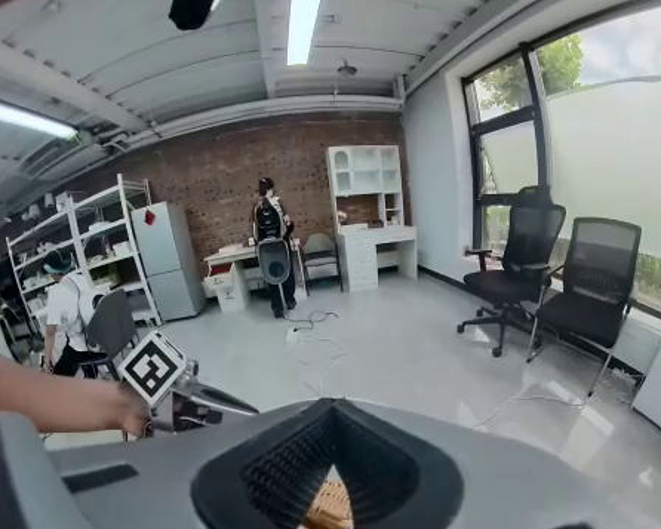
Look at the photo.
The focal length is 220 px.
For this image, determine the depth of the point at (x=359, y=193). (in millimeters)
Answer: The point at (x=359, y=193) sits 3136 millimeters from the camera.
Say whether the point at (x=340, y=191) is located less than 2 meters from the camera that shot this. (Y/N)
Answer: N
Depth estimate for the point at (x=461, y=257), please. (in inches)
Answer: The z-distance from the camera to the point at (x=461, y=257) is 101.7 inches.
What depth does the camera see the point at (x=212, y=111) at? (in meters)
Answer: Measured from the camera, the point at (x=212, y=111) is 2.414 meters away.
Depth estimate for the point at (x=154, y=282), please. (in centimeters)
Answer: The depth of the point at (x=154, y=282) is 252.3 centimeters.
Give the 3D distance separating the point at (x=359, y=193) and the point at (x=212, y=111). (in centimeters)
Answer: The straight-line distance between the point at (x=359, y=193) and the point at (x=212, y=111) is 222.4 centimeters.
